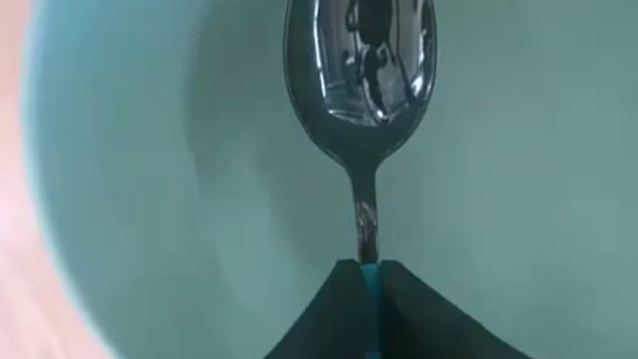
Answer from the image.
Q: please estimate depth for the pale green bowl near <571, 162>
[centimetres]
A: 16.3
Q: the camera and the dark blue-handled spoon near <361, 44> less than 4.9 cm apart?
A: no
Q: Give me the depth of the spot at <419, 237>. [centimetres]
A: 17.6
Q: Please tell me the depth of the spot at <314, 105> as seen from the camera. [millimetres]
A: 112
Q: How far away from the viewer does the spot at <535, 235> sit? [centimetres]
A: 17.0
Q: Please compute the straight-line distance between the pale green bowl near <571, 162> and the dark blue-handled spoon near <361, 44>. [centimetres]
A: 9.3
